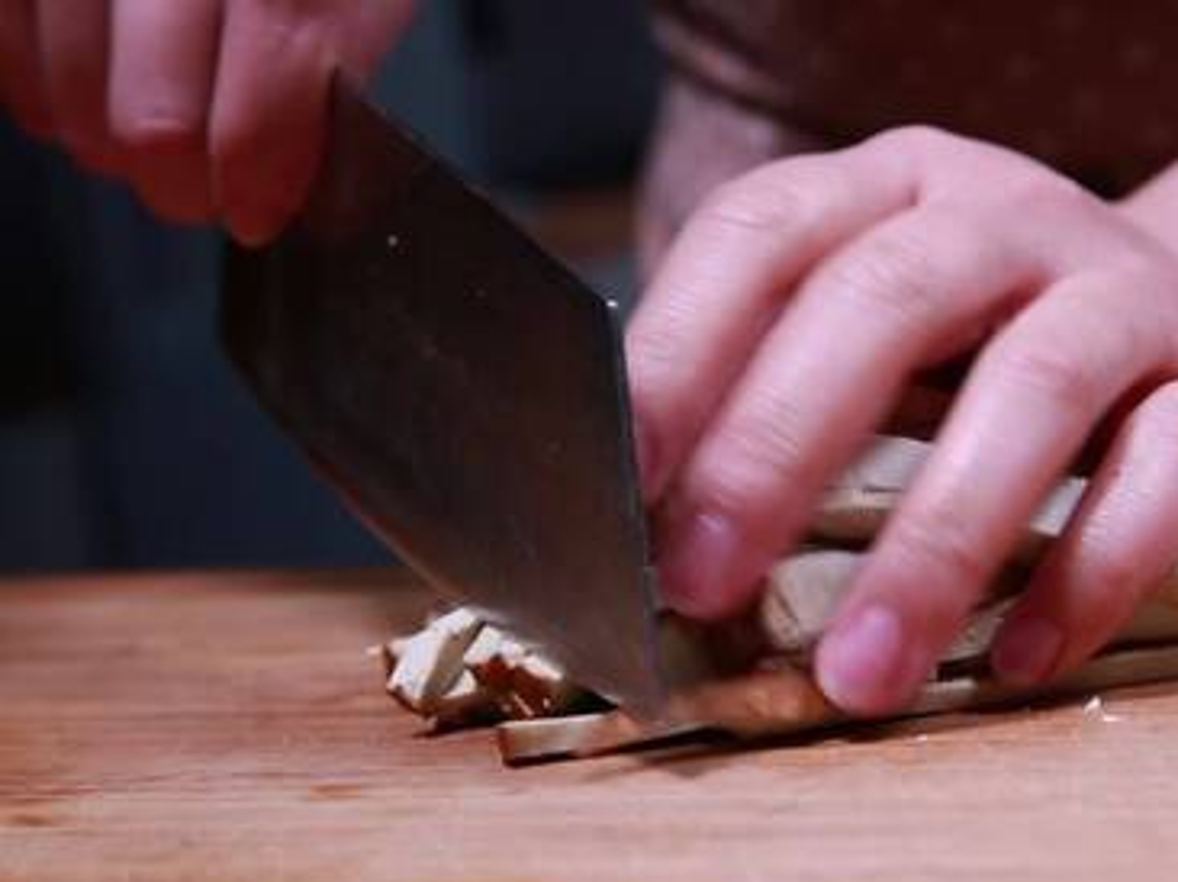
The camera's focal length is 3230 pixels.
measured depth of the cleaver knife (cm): 52.8
